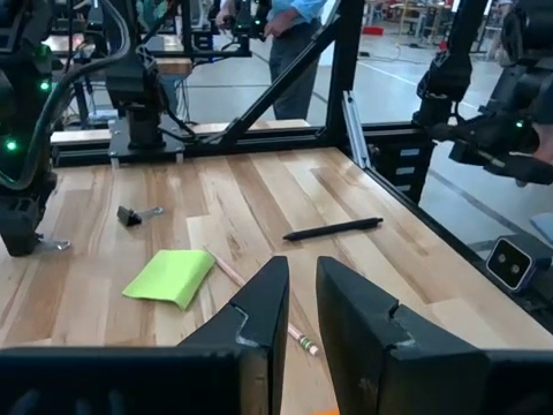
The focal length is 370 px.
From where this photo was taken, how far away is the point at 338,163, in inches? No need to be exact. About 27 in.
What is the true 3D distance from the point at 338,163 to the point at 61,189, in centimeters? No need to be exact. Close to 46 cm.
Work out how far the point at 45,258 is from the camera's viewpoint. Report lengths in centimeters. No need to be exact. That's 42 cm.
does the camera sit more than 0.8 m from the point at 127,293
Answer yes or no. No.
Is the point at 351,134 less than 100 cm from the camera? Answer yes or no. Yes.
